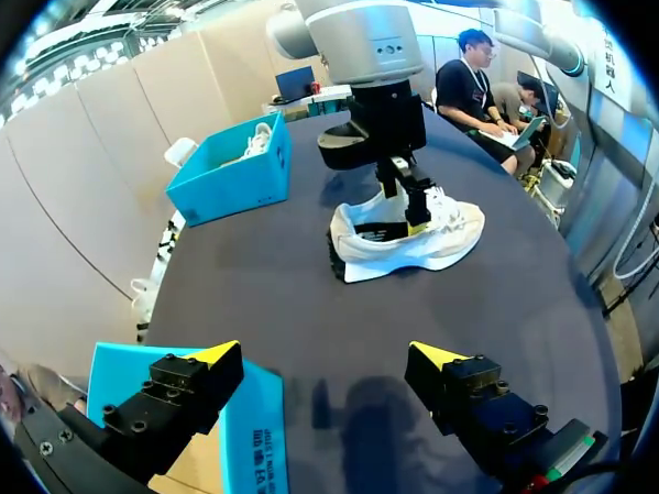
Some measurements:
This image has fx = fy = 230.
sensor-to-shoe at pixel (417, 235) distance	32.1cm
point (327, 157) camera depth	23.0cm
farther item, point (177, 342) vs point (475, 190)	point (475, 190)
range to point (429, 120)	79.3cm
point (440, 396)/point (311, 78) farther from lens	point (311, 78)
Distance (point (440, 396), the shoe at pixel (417, 235))	27.6cm
point (457, 377) range from camera	6.1cm
